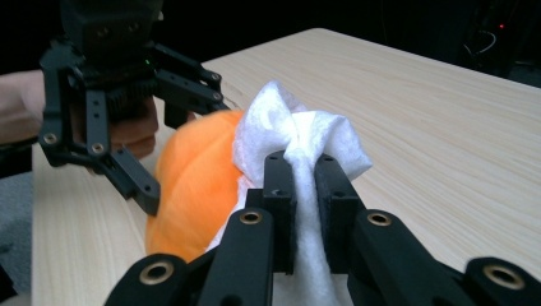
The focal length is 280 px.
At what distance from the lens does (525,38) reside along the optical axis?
1.290 metres

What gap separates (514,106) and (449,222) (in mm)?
232

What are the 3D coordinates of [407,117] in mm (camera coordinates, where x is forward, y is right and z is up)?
(350, 174, 44)

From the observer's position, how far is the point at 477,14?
4.775ft

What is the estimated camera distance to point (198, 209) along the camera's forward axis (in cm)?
10.8

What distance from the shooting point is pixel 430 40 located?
4.723 feet

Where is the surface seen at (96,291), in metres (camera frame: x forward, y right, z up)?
(0.210, -0.133, -0.106)

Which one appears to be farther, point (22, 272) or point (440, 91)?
point (22, 272)

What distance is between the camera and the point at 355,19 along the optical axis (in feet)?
4.500

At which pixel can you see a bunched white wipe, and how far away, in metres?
[300, 137], 0.099 metres

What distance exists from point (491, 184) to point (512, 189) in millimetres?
15

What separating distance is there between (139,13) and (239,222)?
0.154m

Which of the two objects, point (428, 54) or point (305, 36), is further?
point (428, 54)

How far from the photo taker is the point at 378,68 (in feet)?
1.533

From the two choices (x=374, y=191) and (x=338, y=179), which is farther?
(x=374, y=191)

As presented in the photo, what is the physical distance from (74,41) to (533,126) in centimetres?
44.4

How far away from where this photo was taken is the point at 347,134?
0.120 meters

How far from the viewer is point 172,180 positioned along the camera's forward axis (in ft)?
0.386
